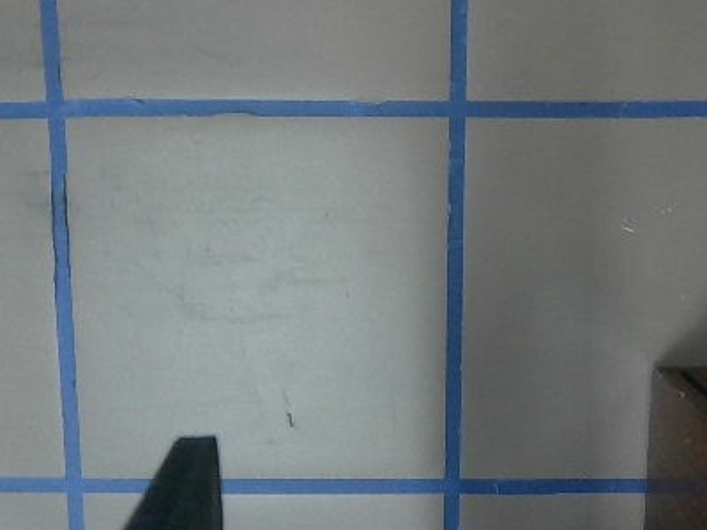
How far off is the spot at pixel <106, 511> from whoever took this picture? 21.2 inches
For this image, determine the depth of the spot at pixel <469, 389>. 20.2 inches
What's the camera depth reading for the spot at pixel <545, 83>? 18.8 inches
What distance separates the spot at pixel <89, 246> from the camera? 20.0 inches
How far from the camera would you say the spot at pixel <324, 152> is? 19.3 inches
